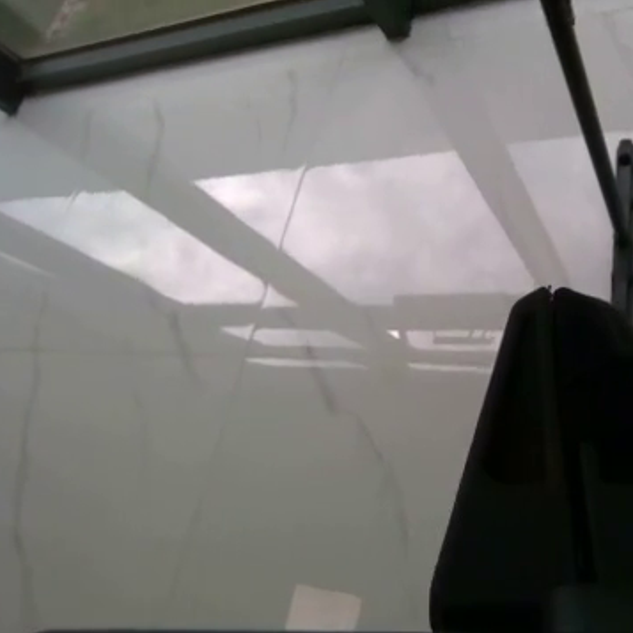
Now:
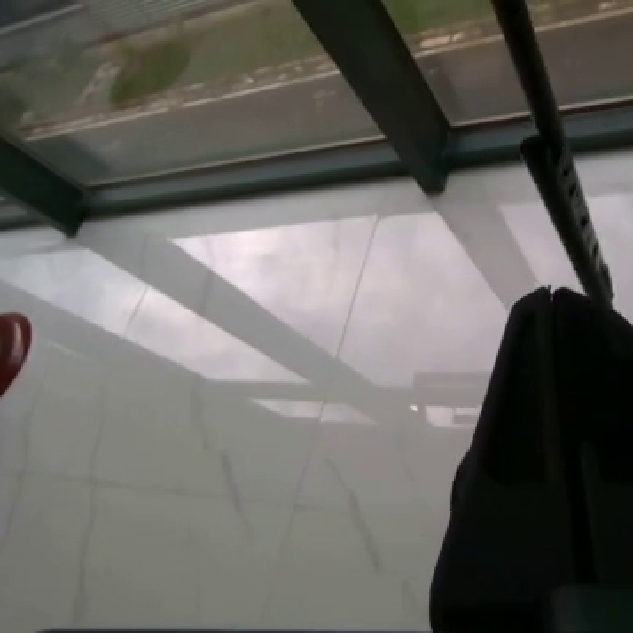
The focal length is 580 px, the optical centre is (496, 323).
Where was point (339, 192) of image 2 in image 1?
[296, 50]
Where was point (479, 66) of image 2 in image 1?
out of view
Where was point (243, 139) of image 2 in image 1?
out of view
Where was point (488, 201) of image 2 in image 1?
[456, 45]
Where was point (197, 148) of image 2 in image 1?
[140, 3]
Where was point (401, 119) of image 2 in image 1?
out of view
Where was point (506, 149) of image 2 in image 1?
out of view
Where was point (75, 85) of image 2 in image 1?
out of view
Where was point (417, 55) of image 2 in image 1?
out of view
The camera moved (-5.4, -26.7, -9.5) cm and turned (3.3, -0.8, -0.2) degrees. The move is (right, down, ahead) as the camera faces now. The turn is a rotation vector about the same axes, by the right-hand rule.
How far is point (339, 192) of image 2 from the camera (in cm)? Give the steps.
Same point in image 1: (296, 50)
Lens distortion: small
With the camera's turn undone = (296, 50) rotated by (-3.3, 0.8, 0.2) degrees = (311, 90)
Disparity in y = 90 − 192 = -102 px
Pixels from centre = 90 − 323 = -233 px
Depth = (focal length × move down − pixels from centre × move ahead) ÷ disparity = (580 × (-26.7) − (-233) × (-9.5)) ÷ (-102) = (-15486 − 2213.5) ÷ (-102) = -17699.5 ÷ (-102) = 173.5 cm
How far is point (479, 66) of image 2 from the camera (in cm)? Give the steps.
Same point in image 1: out of view, so can't triangulate
Estimated depth ≈ 136.2 cm
